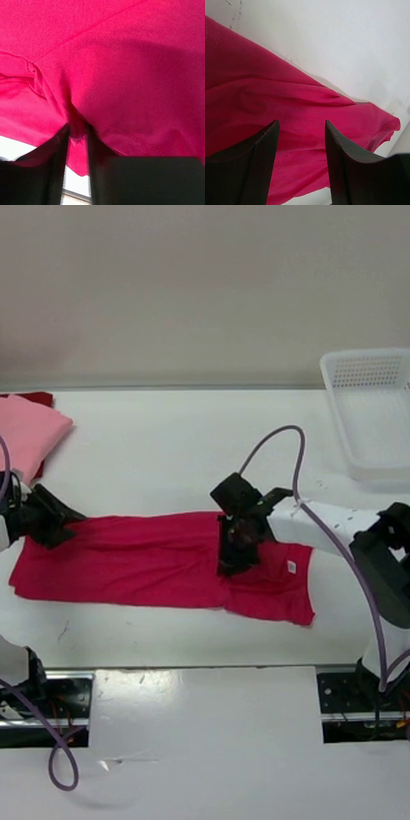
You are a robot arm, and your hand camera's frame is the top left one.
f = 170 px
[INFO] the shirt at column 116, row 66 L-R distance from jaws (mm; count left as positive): -25
